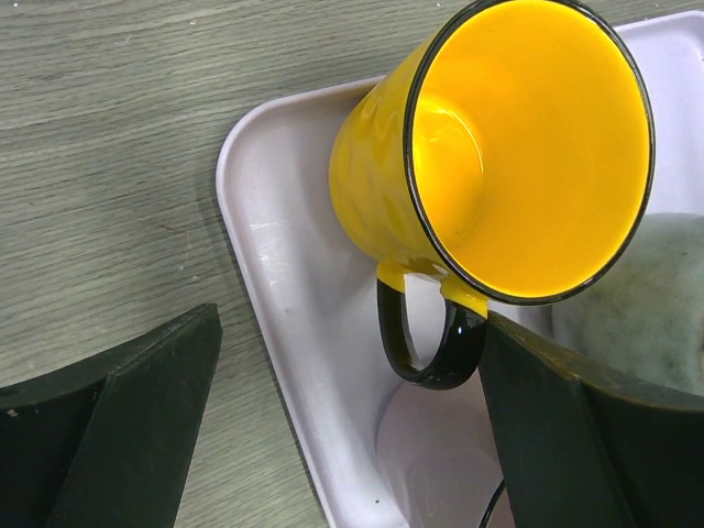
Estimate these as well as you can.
Input: distance camera pixel (278,223)
[A] 18.3 centimeters [B] 32.3 centimeters
Output: [A] 18.3 centimeters
Input: Would pixel (345,255) be more than 9 centimeters from the camera in this shot?
[A] Yes [B] No
Output: [A] Yes
Input: How far is pixel (461,118) from pixel (54,100)?
[A] 3.6 centimeters [B] 16.3 centimeters [C] 7.6 centimeters [D] 34.8 centimeters
Output: [B] 16.3 centimeters
Input: For this image, determine the depth of pixel (568,440).
[A] 4.6 centimeters [B] 8.6 centimeters
Output: [B] 8.6 centimeters
Input: How far into the scene is pixel (461,118), counting from the camera?
[A] 41.1 centimeters [B] 183.3 centimeters [C] 86.8 centimeters [D] 19.5 centimeters
Output: [D] 19.5 centimeters
Input: Can you tell how far pixel (260,153) is from the camera?
[A] 9.7 centimeters [B] 32.7 centimeters [C] 17.8 centimeters
Output: [C] 17.8 centimeters
Input: At what distance from the camera does pixel (231,15) appear?
[A] 28.1 centimeters [B] 17.2 centimeters
Output: [B] 17.2 centimeters
